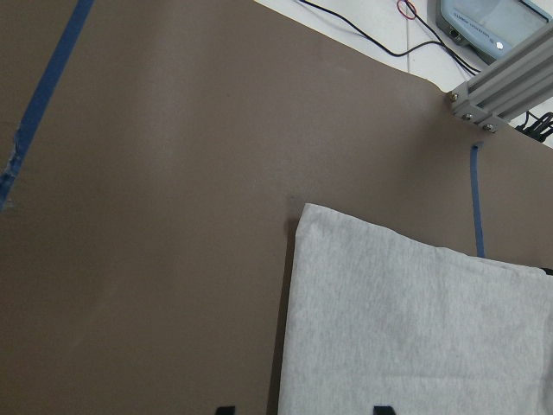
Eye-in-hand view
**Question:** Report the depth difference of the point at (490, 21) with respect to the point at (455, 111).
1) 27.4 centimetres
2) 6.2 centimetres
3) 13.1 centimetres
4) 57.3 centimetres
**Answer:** 1

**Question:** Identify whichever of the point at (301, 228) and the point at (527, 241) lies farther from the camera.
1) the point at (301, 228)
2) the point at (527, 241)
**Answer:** 2

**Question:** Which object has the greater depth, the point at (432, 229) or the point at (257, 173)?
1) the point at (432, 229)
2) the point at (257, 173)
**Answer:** 1

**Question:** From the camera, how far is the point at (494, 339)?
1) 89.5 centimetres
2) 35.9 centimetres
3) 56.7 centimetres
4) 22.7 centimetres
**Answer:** 2

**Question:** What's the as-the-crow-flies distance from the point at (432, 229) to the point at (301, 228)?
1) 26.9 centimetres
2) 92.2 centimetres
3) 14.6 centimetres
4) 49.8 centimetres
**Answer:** 3

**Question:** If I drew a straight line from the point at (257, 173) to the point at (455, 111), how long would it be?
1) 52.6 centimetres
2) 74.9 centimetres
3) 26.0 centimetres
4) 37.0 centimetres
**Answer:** 3

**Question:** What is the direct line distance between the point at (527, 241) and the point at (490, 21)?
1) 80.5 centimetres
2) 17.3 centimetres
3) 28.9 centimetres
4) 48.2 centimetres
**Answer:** 4

